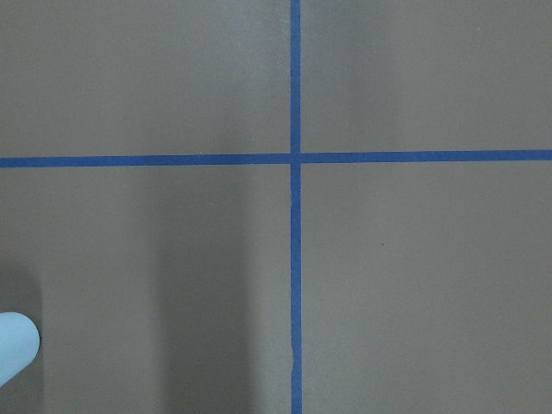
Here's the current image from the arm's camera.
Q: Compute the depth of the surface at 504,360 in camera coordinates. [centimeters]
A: 37.5
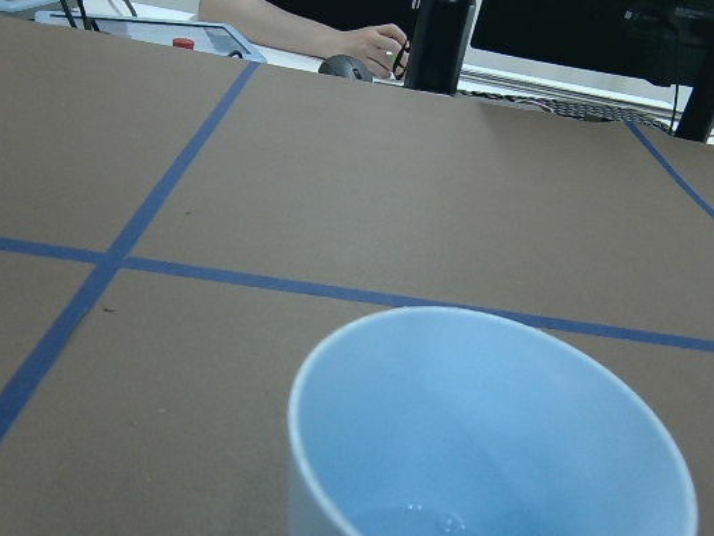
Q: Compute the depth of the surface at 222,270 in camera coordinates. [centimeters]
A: 30.8
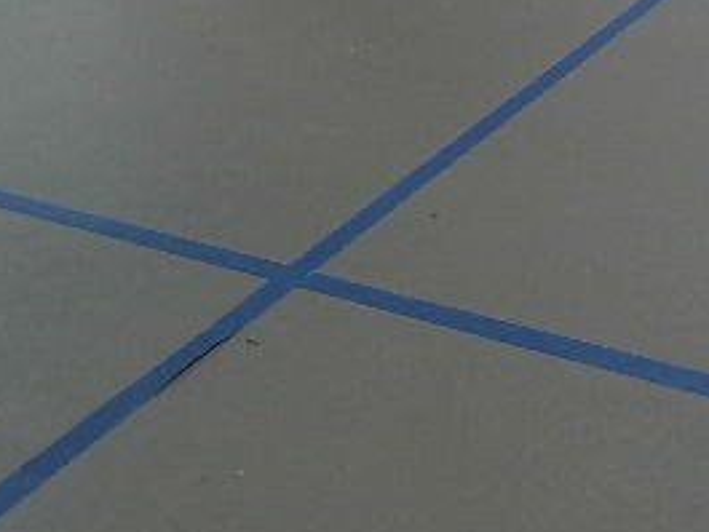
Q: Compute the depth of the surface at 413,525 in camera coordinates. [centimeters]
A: 29.8
